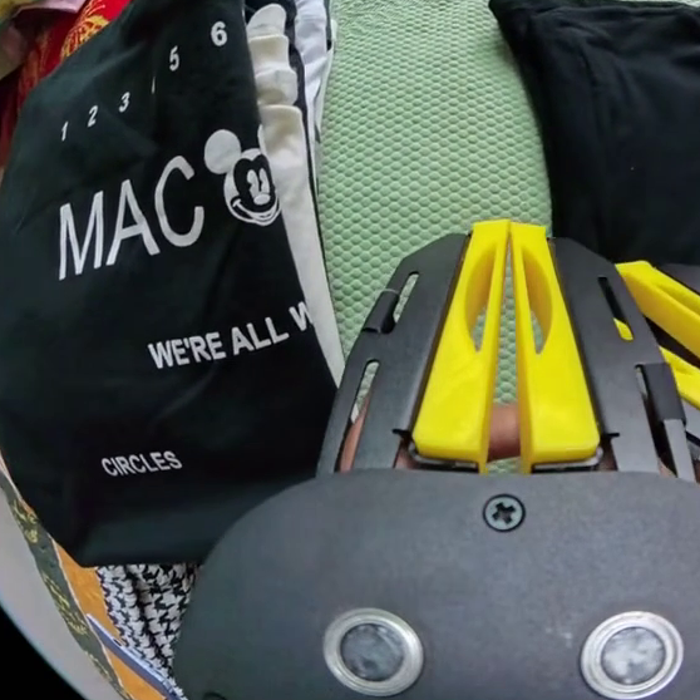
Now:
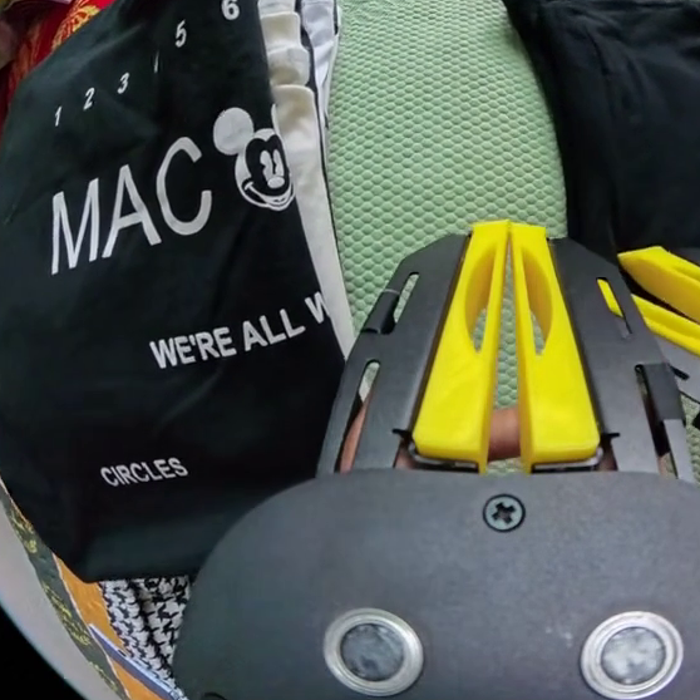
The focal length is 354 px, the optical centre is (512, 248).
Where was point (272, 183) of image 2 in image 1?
[258, 200]
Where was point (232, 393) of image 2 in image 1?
[223, 393]
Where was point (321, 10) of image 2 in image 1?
[314, 27]
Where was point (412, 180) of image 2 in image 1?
[399, 192]
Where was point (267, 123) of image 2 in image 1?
[254, 143]
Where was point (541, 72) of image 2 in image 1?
[530, 84]
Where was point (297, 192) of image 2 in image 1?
[283, 207]
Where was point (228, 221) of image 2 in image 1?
[219, 235]
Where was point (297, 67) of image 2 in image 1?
[284, 88]
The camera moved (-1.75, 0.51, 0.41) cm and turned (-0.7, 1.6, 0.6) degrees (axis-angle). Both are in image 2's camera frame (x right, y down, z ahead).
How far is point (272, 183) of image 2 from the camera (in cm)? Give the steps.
Same point in image 1: (258, 200)
Lens distortion: too large to triangulate
Depth ~ 13.0 cm
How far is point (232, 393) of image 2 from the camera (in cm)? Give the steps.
Same point in image 1: (223, 393)
Lens distortion: too large to triangulate
Depth ~ 12.6 cm
